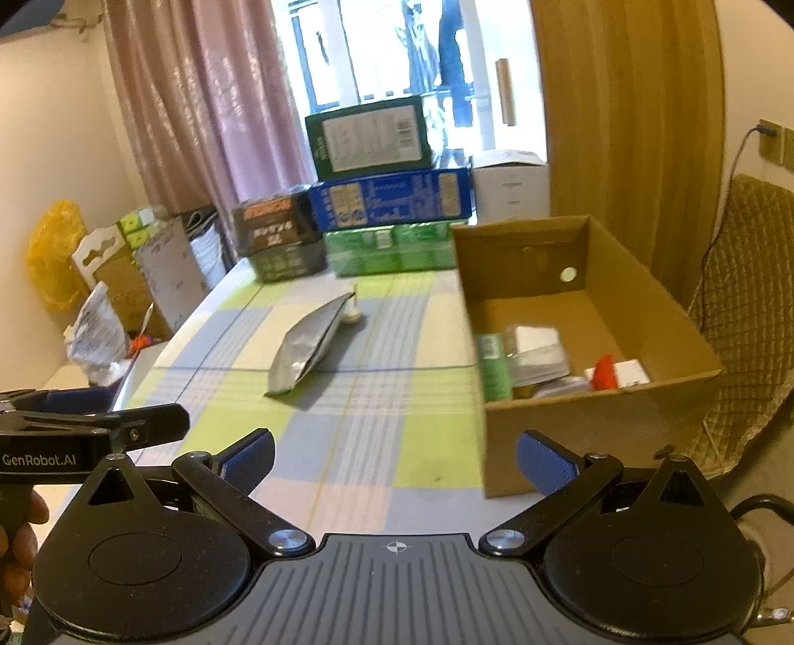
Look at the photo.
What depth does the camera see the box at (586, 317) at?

From where the picture was taken, the box at (586, 317) is about 19.4 in away.

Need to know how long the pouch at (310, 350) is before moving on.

The span of the pouch at (310, 350) along its longest direction is 7.0 in.

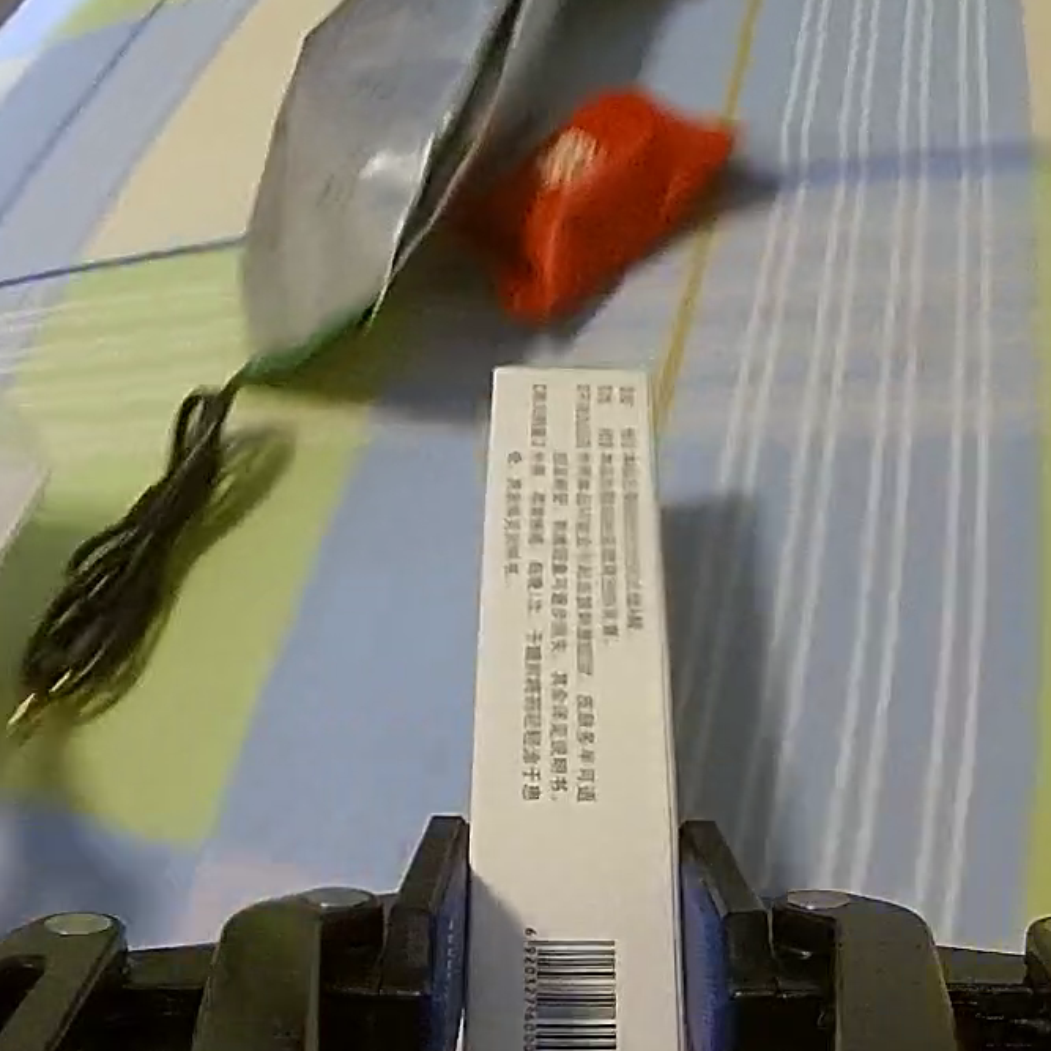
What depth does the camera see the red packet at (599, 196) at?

From where the picture was taken, the red packet at (599, 196) is about 10.1 in away.

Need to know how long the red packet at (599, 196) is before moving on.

The span of the red packet at (599, 196) along its longest direction is 2.4 in.

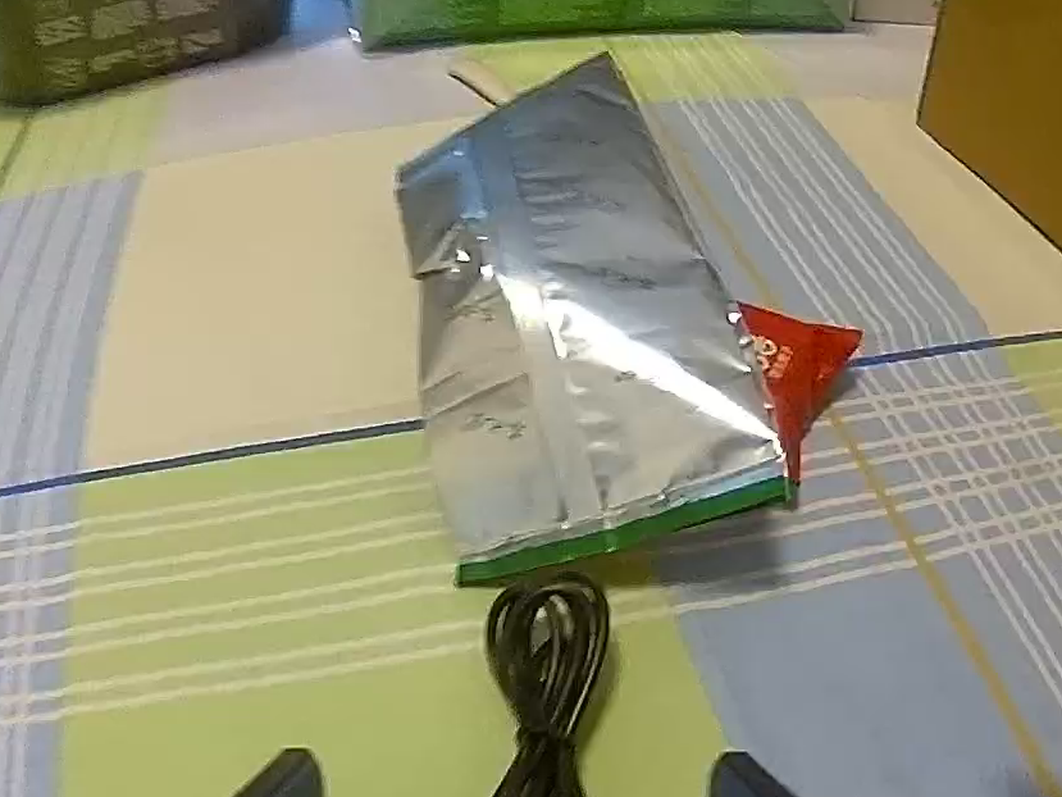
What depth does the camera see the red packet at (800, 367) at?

From where the picture was taken, the red packet at (800, 367) is about 10.0 in away.

